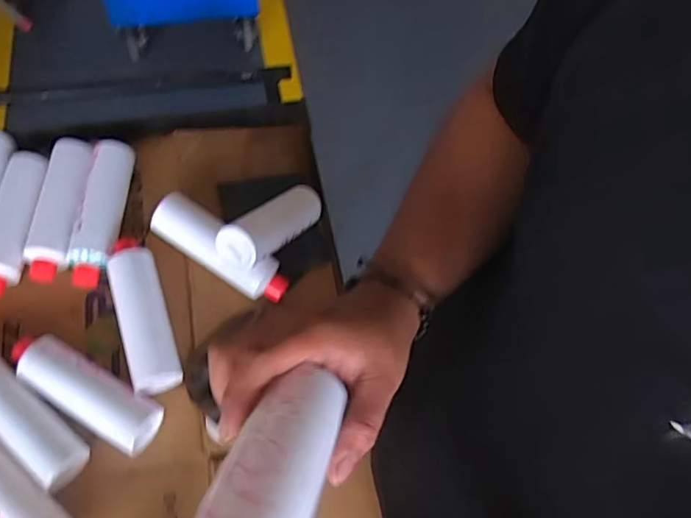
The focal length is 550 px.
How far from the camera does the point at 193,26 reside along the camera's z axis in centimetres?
178.4

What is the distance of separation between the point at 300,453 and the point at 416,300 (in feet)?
0.47

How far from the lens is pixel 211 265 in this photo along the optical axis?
0.62 metres

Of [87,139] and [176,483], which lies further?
[87,139]

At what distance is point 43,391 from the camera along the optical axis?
527mm

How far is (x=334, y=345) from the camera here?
1.029ft

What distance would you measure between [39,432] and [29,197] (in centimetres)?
27.7

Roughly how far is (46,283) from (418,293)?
0.45 metres

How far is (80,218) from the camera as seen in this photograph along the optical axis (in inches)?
24.30

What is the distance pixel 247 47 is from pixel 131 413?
5.332 ft

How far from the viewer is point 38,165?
0.65 m

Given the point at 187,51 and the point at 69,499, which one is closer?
the point at 69,499

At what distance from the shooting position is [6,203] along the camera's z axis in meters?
0.61

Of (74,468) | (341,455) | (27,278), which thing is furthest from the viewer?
(27,278)

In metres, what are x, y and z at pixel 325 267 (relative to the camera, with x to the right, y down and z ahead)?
(-0.024, 0.010, 0.651)

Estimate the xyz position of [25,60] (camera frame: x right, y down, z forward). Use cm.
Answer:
(-114.5, -70.9, 188.7)

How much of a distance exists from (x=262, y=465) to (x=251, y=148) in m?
0.55

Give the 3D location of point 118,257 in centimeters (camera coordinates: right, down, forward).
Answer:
(-24.8, -0.1, 58.1)

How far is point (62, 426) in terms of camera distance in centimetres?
52.6

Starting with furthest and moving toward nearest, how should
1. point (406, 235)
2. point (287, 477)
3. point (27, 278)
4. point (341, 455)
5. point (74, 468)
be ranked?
point (27, 278) → point (74, 468) → point (406, 235) → point (341, 455) → point (287, 477)

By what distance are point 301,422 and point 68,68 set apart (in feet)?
6.82

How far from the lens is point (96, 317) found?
0.60 m
